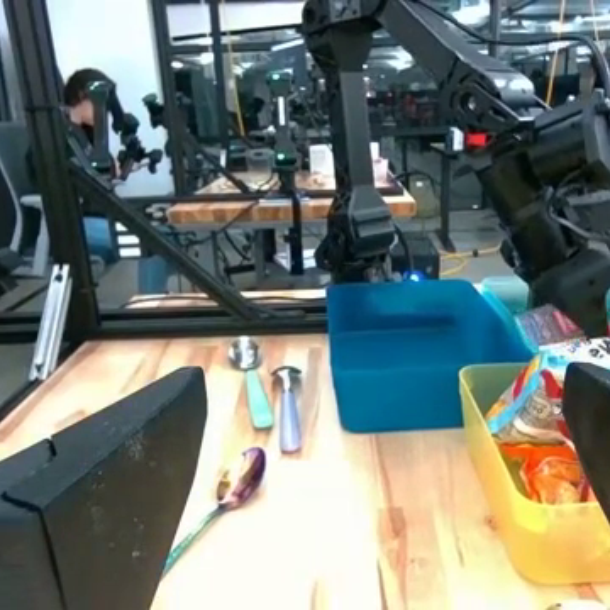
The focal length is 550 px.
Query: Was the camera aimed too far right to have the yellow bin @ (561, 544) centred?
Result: No.
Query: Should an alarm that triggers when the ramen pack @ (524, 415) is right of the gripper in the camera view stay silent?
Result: No.
